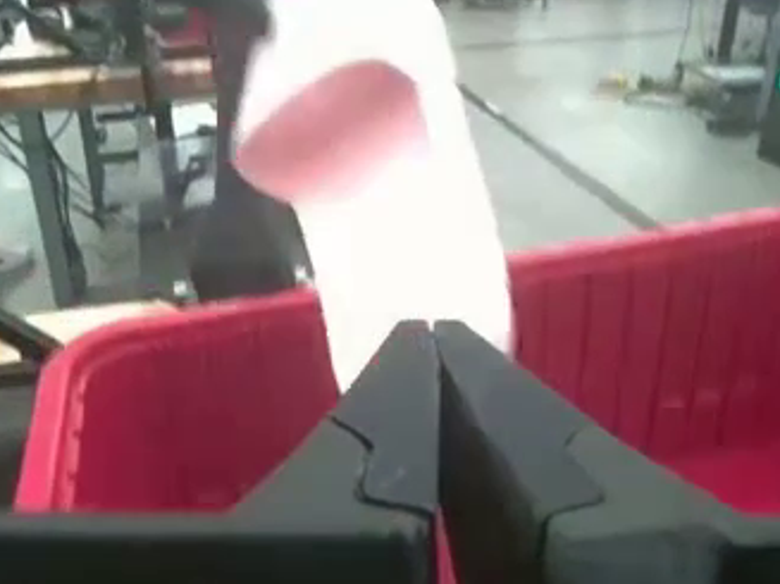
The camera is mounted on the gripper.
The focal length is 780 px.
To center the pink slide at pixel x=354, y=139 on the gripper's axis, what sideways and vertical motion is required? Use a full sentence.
The gripper should go 0.9 cm to the left and 2.4 cm down.
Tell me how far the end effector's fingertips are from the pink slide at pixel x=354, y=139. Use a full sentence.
Distance from the claw tips to the pink slide at pixel x=354, y=139 is estimated at 25.4 cm.
